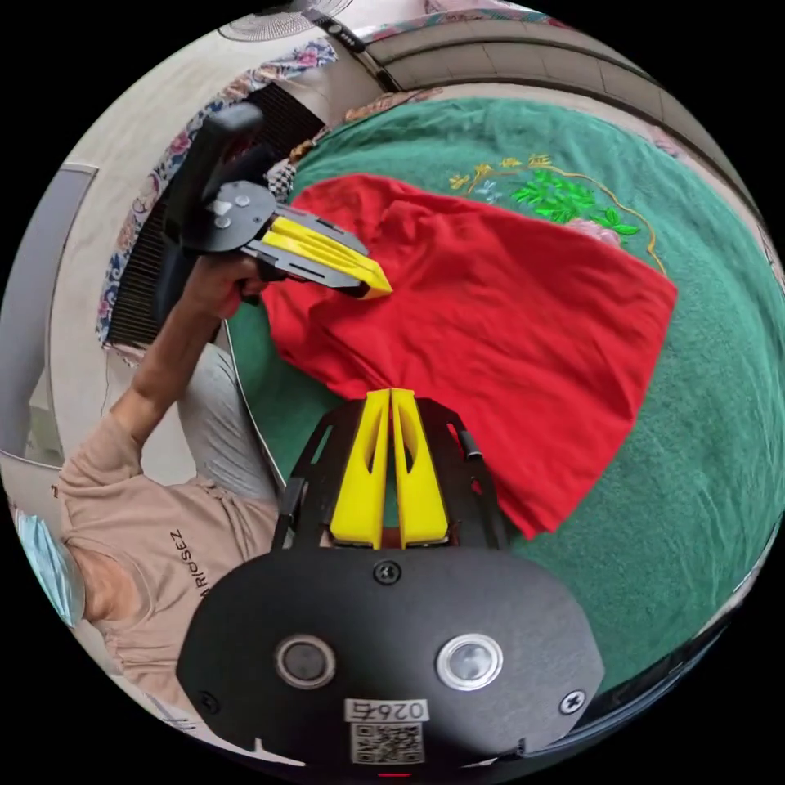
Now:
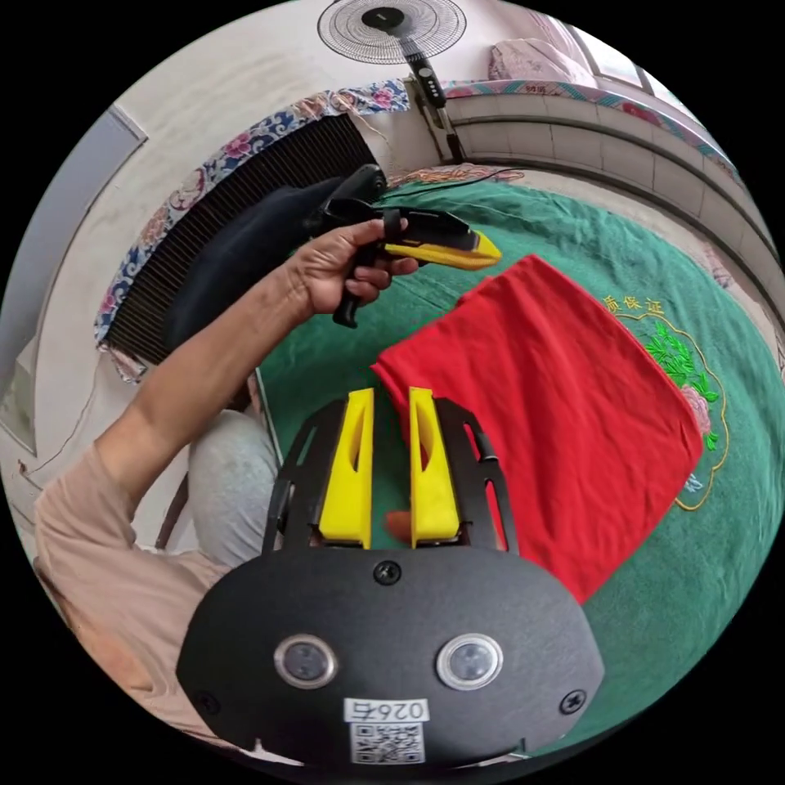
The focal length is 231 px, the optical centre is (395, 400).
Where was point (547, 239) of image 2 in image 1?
[438, 136]
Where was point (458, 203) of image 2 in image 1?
[369, 131]
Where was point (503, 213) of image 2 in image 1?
[403, 127]
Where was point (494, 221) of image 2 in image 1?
[396, 136]
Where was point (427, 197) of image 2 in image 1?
[348, 134]
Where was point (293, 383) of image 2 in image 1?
[242, 320]
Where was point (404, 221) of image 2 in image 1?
moved
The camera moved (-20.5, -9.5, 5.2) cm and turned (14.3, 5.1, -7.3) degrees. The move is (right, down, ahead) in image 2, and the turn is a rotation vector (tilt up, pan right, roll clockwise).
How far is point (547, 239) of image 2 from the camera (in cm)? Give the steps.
Same point in image 1: (438, 136)
Lens distortion: too large to triangulate
Estimated depth ≈ 35.9 cm
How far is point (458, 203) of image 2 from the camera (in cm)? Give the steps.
Same point in image 1: (369, 131)
Lens distortion: too large to triangulate
Estimated depth ≈ 50.6 cm
